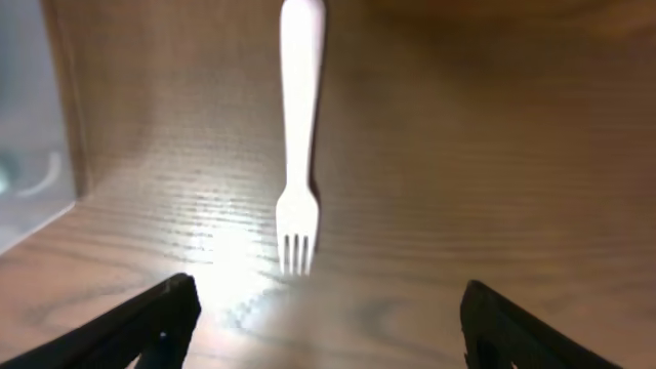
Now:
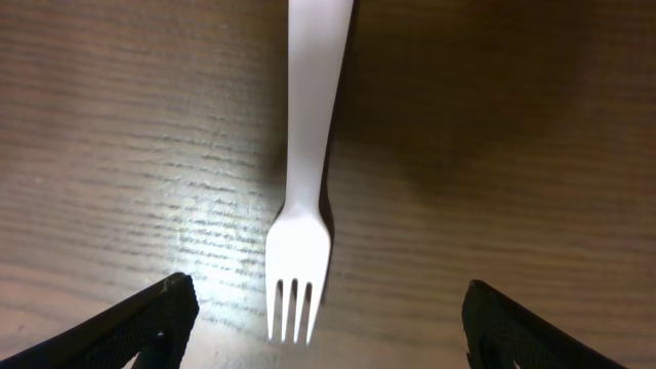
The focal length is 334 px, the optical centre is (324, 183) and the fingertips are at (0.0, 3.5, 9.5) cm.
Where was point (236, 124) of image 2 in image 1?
[253, 134]
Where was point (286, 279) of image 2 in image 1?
[290, 234]
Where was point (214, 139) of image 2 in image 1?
[240, 145]
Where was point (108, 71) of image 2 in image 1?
[171, 107]
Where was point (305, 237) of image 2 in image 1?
[302, 205]
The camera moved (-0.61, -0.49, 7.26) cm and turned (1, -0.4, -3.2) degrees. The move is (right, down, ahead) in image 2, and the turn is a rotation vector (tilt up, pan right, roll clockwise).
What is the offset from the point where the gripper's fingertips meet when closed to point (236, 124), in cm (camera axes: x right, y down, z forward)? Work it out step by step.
Match in image 1: (253, 134)
Lens distortion: small
With the camera's turn undone = (253, 134) rotated by (-1, 0.4, 3.2) degrees = (258, 136)
Disparity in x = 258 − 236 = 22 px
Pixels from centre = 258 − 324 = -66 px
Depth = (focal length × move right − pixels from centre × move ahead) ÷ disparity = (334 × (-0.61) − (-66) × 7.26) ÷ 22 = (-203.74 − (-479.16)) ÷ 22 = 275.42 ÷ 22 = 12.5 cm
Right of the camera = (x − centre x) × depth ÷ focal length = (236 − 324) × 12.5 ÷ 334 = -3.3 cm
Down from the camera = (y − centre y) × depth ÷ focal length = (124 − 183) × 12.5 ÷ 334 = -2.2 cm
From the fingertips = (right, down, depth) − fingertips = (-3.3, -2.2, 12.5) − (0.0, 3.5, 9.5) = (-3.3, -5.7, 3.0) cm
Between the fingers? no
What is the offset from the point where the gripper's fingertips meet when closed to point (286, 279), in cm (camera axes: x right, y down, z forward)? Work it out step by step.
Match in image 1: (290, 234)
Lens distortion: small
With the camera's turn undone = (290, 234) rotated by (-1, 0.4, 3.2) degrees = (289, 238)
Disparity in y = 238 − 279 = -41 px
Pixels from centre = 238 − 183 = 55 px
Depth = (focal length × move down − pixels from centre × move ahead) ÷ disparity = (334 × (-0.49) − 55 × 7.26) ÷ (-41) = (-163.66 − 399.3) ÷ (-41) = -562.96 ÷ (-41) = 13.7 cm
Right of the camera = (x − centre x) × depth ÷ focal length = (286 − 324) × 13.7 ÷ 334 = -1.6 cm
Down from the camera = (y − centre y) × depth ÷ focal length = (279 − 183) × 13.7 ÷ 334 = 3.9 cm
From the fingertips = (right, down, depth) − fingertips = (-1.6, 3.9, 13.7) − (0.0, 3.5, 9.5) = (-1.6, 0.4, 4.2) cm
Between the fingers? no
